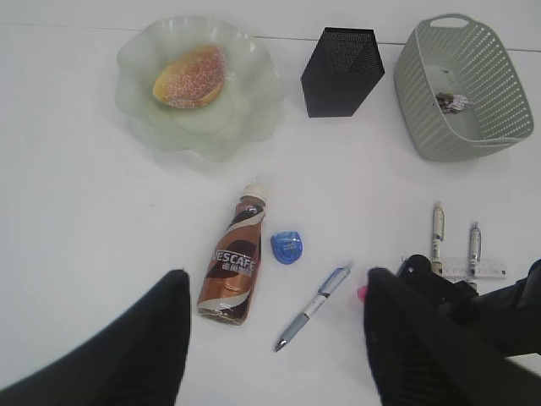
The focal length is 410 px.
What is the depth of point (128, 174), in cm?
52.9
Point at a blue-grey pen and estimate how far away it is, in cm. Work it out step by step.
Location: (339, 274)
Edge pixels: (273, 350), (350, 262)
Span in the image = sqrt((350 - 273)**2 + (350 - 262)**2) = 117 px
Real span ~ 14.9 cm
Depth = focal length * real span / span in the image = 410 * 14.9 / 117 = 52.2 cm
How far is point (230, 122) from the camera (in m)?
0.58
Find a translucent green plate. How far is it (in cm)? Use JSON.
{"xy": [243, 114], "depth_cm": 59.0}
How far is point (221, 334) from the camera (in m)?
0.48
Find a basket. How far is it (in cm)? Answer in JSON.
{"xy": [462, 59], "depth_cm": 69.5}
